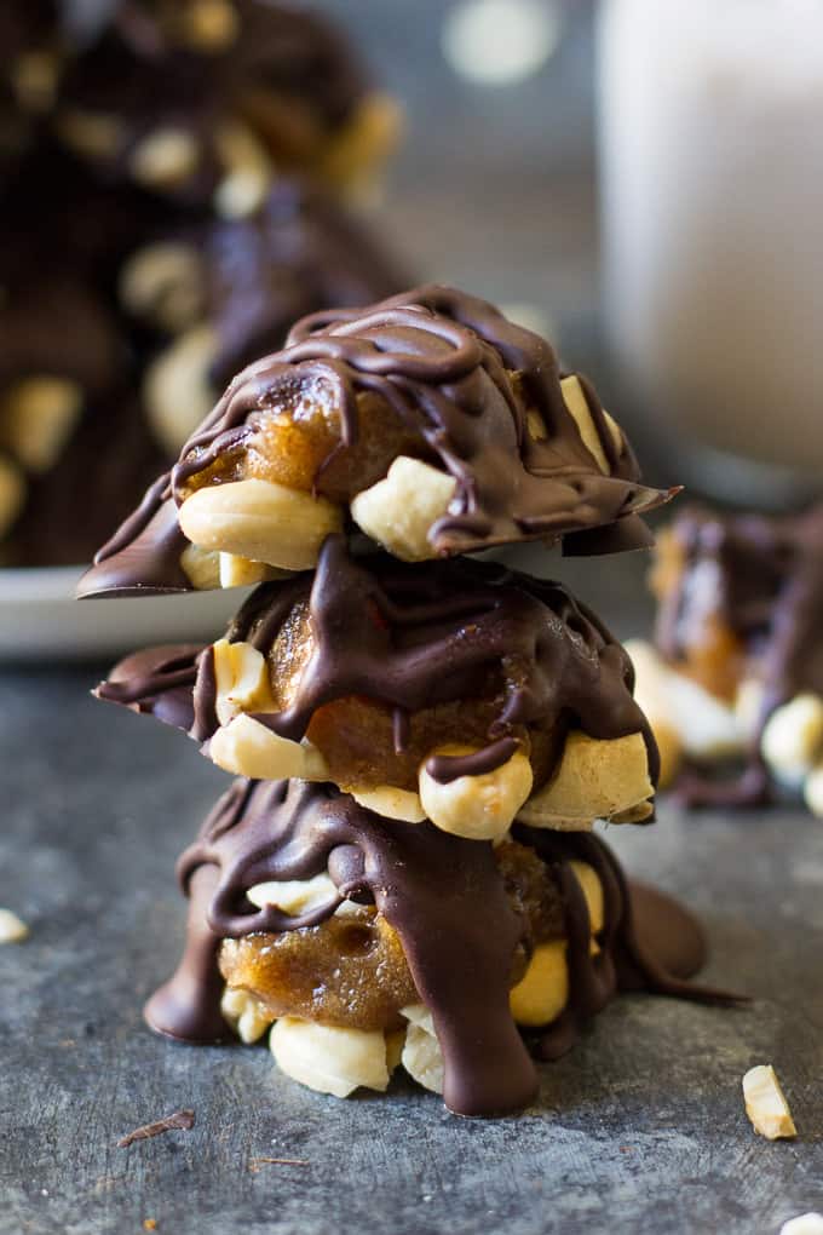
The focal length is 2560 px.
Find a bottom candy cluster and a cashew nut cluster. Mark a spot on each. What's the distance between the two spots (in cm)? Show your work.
Bottom candy cluster: at (407, 947), depth ≈ 21.6 cm
Cashew nut cluster: at (379, 446), depth ≈ 20.6 cm
Gap across the image ≈ 4.2 cm
Depth gap = 21.6 − 20.6 = 1.0 cm
Straight-line distance = √(gap across the image² + depth gap²) = √(4.2² + 1.0²) = 4.3 cm
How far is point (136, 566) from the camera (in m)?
0.21
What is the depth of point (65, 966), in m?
0.25
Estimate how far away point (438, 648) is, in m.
0.21
